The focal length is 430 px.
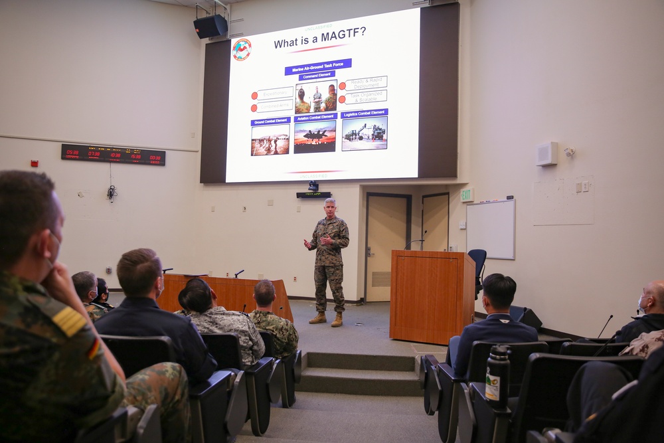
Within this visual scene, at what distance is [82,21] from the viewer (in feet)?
23.7

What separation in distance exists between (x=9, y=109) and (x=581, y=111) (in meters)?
8.28

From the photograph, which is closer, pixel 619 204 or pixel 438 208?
pixel 619 204

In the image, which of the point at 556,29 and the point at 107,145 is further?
the point at 107,145

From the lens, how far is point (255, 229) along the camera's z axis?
7246 mm

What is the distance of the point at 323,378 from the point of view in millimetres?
3639

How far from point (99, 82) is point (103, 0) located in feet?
4.64

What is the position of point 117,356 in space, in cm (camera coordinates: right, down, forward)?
(-75, 48, 150)

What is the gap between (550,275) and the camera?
481cm

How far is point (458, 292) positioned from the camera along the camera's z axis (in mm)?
4074

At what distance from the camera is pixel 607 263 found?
420 centimetres

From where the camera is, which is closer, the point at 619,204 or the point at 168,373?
the point at 168,373

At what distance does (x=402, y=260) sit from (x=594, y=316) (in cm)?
200

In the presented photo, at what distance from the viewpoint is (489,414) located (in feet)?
5.47

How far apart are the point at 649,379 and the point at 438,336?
3.28m

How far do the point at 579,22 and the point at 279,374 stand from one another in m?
4.69

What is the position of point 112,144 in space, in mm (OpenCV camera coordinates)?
(-3719, -1305, 7258)

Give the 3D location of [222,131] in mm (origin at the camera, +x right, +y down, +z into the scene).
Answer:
(-1870, -1546, 7332)

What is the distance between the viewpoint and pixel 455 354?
2.43m

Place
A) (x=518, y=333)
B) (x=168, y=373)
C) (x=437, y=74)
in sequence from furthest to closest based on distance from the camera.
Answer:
(x=437, y=74), (x=518, y=333), (x=168, y=373)

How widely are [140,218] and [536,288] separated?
6204mm

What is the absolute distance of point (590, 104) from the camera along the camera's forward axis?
4.45m

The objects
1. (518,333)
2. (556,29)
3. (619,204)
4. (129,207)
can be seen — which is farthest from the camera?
(129,207)
